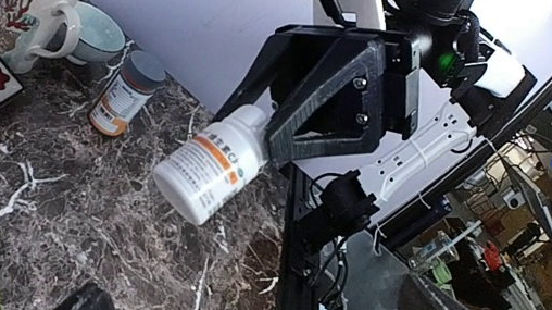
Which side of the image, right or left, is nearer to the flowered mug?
Left.
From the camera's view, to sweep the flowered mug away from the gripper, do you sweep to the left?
Yes.
